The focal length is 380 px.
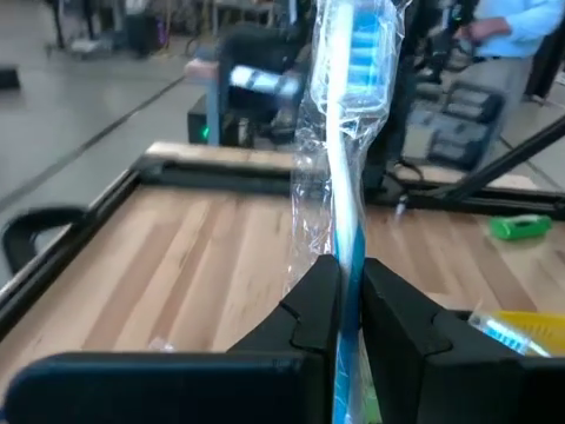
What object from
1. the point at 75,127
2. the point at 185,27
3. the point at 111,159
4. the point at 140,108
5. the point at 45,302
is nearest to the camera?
the point at 45,302

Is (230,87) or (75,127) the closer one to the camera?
(230,87)

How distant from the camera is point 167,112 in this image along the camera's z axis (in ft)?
12.74

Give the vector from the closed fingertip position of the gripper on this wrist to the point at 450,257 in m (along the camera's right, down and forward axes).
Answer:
(0.211, 0.042, 0.396)

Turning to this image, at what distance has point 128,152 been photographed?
2.93 m

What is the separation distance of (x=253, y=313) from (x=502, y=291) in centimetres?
30.2

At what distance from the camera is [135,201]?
1.911 ft

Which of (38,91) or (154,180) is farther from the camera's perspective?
(38,91)

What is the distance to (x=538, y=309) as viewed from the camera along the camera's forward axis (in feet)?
1.38

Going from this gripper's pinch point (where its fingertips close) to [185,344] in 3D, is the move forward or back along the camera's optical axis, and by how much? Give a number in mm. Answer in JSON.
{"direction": "forward", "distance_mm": 253}

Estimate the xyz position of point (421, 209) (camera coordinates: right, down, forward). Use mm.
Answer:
(231, -5, 615)

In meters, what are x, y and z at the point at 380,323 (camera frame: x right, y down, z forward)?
(0.020, 0.023, 0.077)

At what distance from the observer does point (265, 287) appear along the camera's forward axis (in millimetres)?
433

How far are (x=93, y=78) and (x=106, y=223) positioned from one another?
191.24 inches

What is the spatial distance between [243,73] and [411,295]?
22.2 centimetres

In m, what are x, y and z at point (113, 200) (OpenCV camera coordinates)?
(-0.236, -0.016, 0.555)

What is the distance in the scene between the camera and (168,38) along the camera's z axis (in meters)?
5.10

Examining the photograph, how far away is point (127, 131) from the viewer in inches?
131.33

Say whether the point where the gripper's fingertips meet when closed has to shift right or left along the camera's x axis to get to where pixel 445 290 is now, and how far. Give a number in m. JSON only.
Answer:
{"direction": "right", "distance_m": 0.177}

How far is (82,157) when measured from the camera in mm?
2821

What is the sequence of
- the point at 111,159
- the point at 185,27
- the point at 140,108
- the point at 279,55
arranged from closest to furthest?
the point at 279,55 < the point at 111,159 < the point at 140,108 < the point at 185,27

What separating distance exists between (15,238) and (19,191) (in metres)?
2.26

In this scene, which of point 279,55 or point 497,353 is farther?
point 279,55

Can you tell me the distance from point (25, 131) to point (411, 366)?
378.1 centimetres

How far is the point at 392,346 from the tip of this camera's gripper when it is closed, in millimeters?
38

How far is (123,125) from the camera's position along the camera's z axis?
3.44m

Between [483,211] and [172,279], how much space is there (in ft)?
1.62
